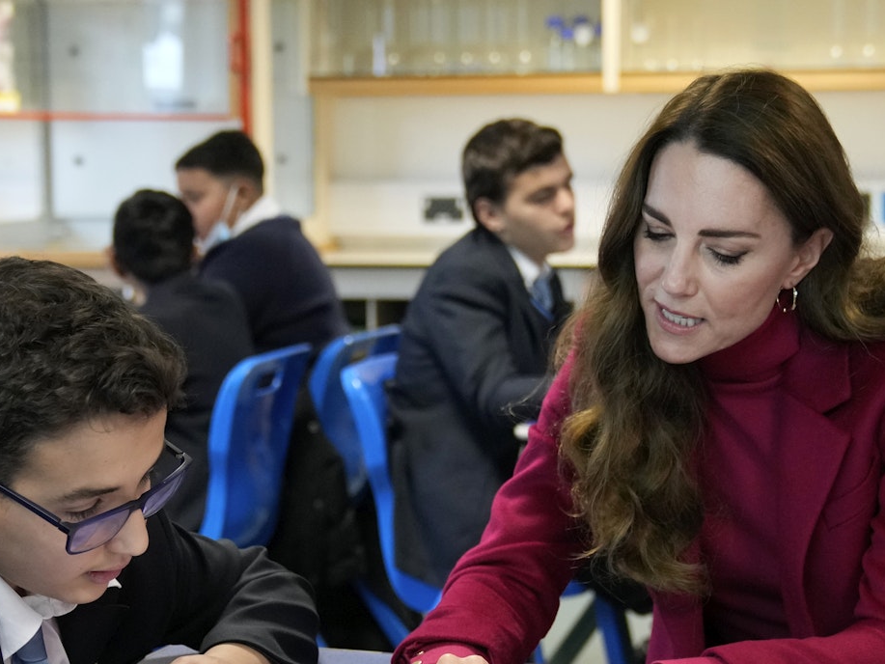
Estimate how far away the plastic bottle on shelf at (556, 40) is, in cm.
599.2
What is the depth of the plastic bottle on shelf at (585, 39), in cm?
592.6
